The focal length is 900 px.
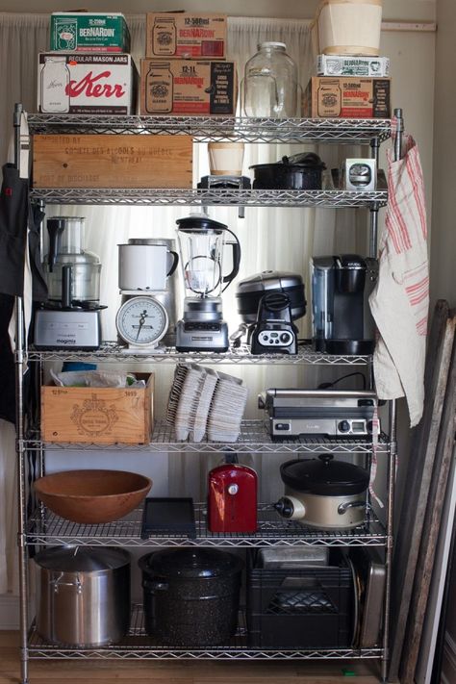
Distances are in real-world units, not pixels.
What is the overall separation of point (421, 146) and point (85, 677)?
2335 mm

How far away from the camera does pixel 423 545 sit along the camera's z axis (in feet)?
10.2

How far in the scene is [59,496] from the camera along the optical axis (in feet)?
9.91

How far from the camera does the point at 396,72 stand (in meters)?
3.48

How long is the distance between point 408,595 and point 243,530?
2.05 ft

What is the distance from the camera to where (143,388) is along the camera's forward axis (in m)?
3.07

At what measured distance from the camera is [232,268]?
3.45m

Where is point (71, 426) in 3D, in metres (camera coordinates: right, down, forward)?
(-0.53, 0.29, 3.06)

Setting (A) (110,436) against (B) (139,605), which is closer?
(A) (110,436)

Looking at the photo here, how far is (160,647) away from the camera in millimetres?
3240

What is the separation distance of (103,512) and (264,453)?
0.77m

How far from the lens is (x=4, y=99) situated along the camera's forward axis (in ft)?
11.3

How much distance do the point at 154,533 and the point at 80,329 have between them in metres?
0.75

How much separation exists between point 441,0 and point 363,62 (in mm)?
606

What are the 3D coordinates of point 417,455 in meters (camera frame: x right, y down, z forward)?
(0.70, 0.42, 3.34)

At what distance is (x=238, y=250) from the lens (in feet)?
10.3

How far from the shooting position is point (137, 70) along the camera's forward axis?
329cm

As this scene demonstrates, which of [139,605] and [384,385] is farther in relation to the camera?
[139,605]

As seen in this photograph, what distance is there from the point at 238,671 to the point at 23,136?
2.02 m

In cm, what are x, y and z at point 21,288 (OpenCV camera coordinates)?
(-68, -18, 300)
